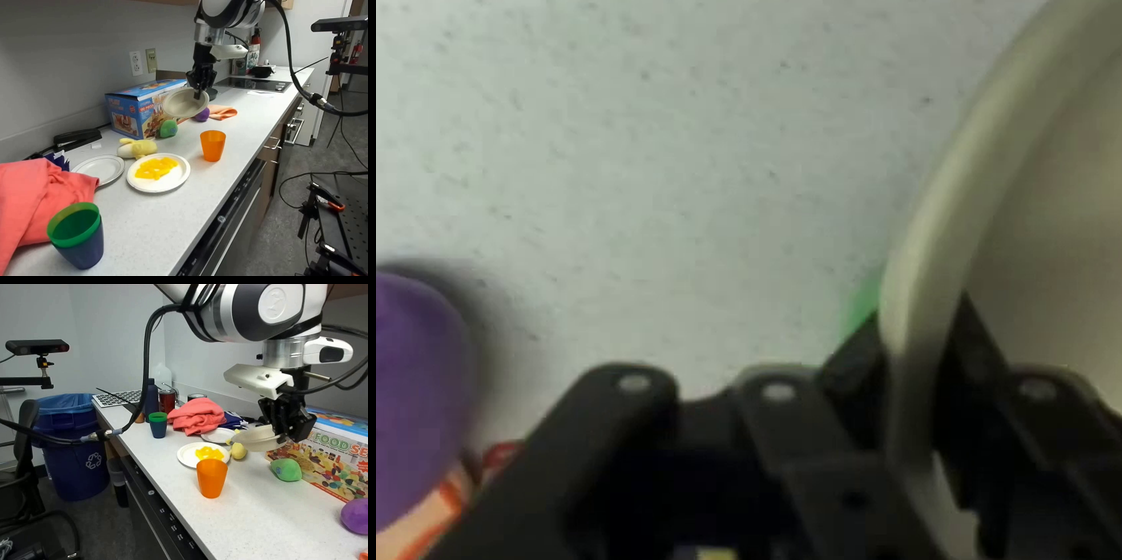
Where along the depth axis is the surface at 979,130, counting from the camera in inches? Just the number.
5.3
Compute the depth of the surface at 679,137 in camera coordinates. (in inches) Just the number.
12.6
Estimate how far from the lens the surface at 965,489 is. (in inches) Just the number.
3.9
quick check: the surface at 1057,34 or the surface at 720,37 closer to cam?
surface at 1057,34
